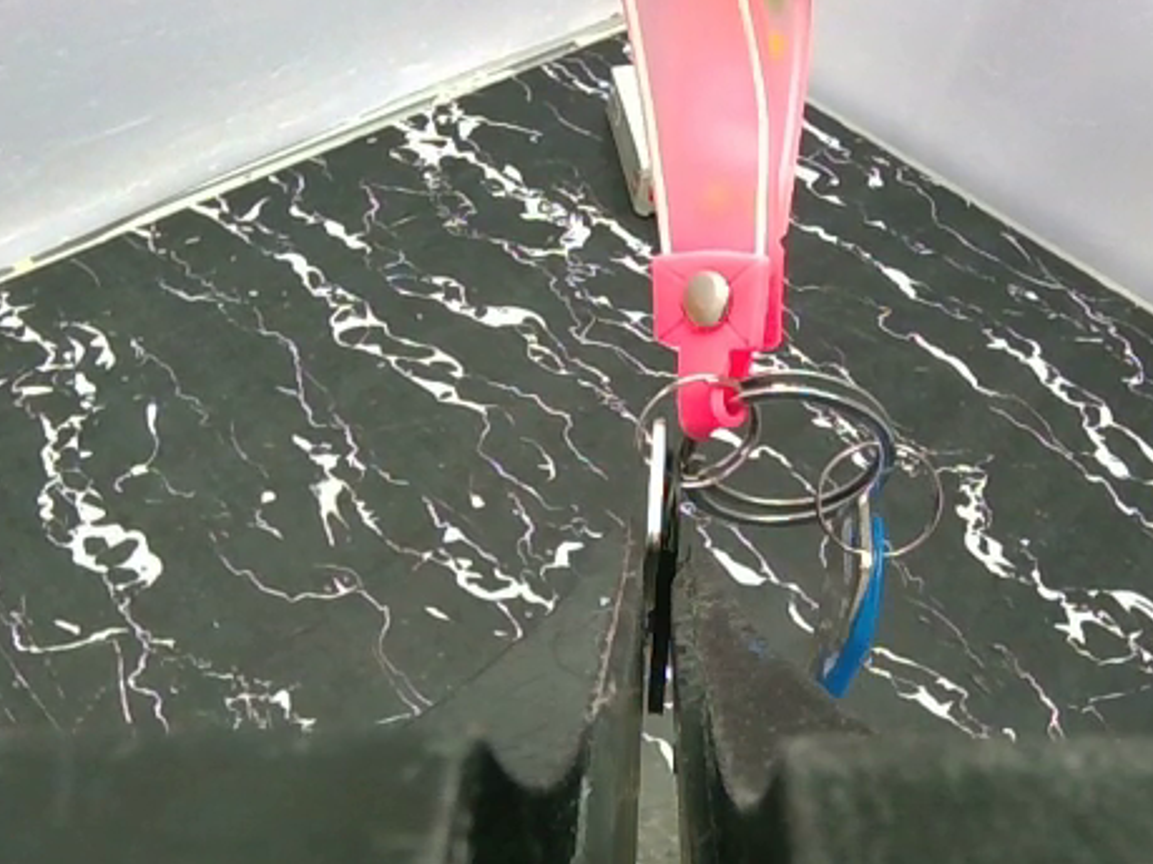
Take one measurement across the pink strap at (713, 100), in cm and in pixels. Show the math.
Real size ≈ 2.2 cm
Opposite edges: (643, 109), (805, 89)
Size in pixels = √((805 - 643)² + (109 - 89)²) = 163 px
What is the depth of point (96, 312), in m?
0.484
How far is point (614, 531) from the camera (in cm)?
44.9
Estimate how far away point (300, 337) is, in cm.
49.4
